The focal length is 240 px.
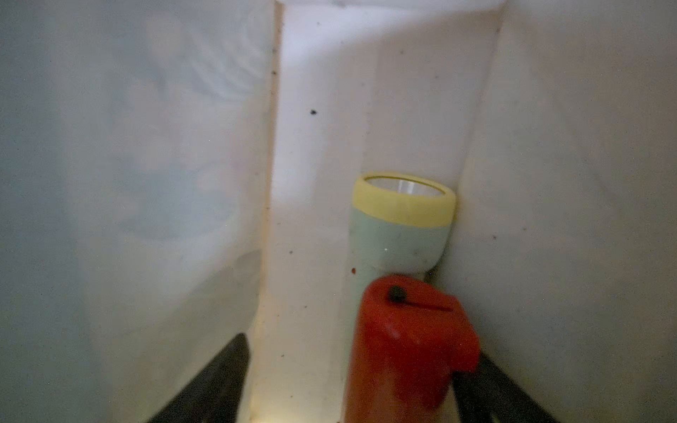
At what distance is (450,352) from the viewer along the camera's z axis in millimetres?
72

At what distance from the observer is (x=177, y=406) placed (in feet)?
0.21

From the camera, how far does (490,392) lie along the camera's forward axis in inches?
2.78

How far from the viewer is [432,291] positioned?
0.09 m

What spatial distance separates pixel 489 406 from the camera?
0.07m

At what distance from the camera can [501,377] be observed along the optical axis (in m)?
0.07

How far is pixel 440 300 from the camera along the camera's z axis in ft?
0.27

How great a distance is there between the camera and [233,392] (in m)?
0.09

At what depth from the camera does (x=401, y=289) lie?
8.4cm
